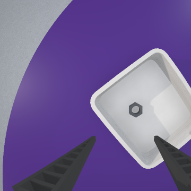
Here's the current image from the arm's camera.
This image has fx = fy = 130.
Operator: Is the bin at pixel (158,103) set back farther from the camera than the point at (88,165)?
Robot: No.
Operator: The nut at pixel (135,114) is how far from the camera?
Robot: ~23.1 cm.
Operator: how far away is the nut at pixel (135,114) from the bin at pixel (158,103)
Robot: ~5.6 cm.
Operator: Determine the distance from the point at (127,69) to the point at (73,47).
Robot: ~14.4 cm.
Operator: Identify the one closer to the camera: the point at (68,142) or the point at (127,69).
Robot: The point at (127,69).
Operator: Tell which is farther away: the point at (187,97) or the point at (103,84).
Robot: The point at (103,84).
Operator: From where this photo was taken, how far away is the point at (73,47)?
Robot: ~26.9 cm.
